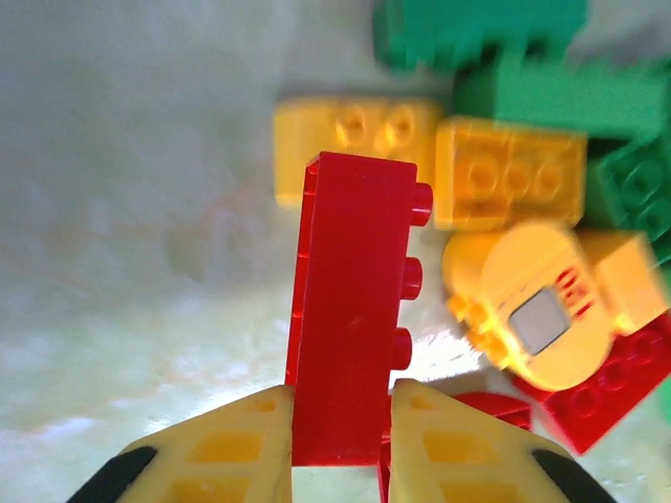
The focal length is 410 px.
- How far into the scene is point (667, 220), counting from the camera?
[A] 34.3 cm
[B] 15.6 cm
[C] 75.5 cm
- [B]
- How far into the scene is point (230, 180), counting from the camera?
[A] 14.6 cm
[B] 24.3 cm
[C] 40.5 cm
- [A]
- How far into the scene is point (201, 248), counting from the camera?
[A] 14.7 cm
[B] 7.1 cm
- [A]
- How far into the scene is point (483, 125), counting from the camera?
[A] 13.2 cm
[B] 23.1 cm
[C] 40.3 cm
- [A]
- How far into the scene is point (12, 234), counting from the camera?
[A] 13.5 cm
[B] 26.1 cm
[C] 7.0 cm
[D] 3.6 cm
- [A]
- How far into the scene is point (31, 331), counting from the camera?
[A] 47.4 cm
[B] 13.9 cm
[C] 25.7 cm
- [B]
